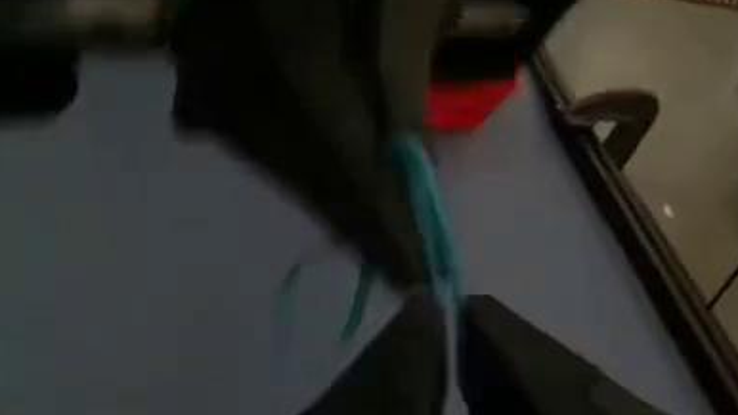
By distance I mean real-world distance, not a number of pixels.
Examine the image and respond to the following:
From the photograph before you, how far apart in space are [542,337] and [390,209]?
5.9 cm

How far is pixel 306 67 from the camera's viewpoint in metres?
0.138

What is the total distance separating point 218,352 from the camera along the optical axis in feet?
1.049

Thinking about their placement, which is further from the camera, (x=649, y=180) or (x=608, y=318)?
(x=649, y=180)

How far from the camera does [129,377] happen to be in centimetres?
30.0

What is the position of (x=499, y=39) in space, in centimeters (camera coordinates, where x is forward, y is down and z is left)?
(20.0, -5.4, -4.2)

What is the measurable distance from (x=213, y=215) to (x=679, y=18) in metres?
3.179

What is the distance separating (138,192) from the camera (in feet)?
1.237

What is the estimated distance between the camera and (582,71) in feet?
7.945

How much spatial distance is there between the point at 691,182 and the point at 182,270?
6.949 feet

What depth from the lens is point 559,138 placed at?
20.37 inches

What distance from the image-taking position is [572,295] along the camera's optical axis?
1.324 feet

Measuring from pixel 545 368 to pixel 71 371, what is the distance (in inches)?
11.02

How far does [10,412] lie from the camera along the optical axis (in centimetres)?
27.8

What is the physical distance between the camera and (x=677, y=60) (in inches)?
105.03

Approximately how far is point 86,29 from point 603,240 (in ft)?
1.284

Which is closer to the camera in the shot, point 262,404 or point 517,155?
point 262,404

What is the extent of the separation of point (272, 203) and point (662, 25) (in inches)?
117.77

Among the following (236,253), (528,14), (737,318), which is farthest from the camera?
(737,318)

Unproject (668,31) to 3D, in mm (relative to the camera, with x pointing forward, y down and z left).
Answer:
(2834, -819, -1394)

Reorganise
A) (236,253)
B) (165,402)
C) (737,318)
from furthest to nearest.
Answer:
1. (737,318)
2. (236,253)
3. (165,402)

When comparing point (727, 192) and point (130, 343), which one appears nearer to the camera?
point (130, 343)

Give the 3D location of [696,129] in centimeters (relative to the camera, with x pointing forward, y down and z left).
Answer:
(231.9, -30.0, -125.4)
